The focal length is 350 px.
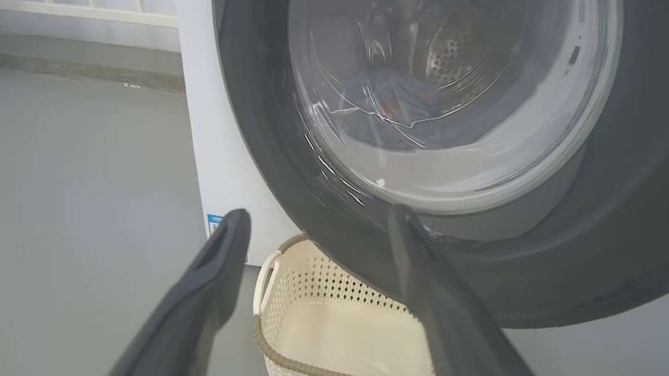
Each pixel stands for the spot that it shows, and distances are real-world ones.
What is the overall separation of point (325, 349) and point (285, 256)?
15.8 cm

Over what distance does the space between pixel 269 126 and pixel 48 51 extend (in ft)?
3.838

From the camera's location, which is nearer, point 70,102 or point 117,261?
point 117,261

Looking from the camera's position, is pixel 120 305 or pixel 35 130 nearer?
pixel 120 305

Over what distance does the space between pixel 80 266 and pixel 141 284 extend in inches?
4.79

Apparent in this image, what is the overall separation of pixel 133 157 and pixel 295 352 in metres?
0.618

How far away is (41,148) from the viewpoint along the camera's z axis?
0.826m

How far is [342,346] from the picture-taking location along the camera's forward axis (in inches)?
22.20

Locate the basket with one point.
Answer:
(329,368)

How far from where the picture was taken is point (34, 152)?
2.682 ft

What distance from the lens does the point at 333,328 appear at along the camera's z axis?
0.586 metres

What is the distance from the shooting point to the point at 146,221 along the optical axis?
2.324 ft

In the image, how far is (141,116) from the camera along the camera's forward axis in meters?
0.983

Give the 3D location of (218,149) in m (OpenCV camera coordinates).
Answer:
(-0.164, -0.054, 0.488)

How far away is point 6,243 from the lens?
0.623m

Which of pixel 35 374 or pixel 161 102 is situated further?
pixel 161 102

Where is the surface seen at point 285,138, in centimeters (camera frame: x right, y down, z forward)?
(-5.7, -5.8, 40.7)

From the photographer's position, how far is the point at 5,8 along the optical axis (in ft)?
3.403
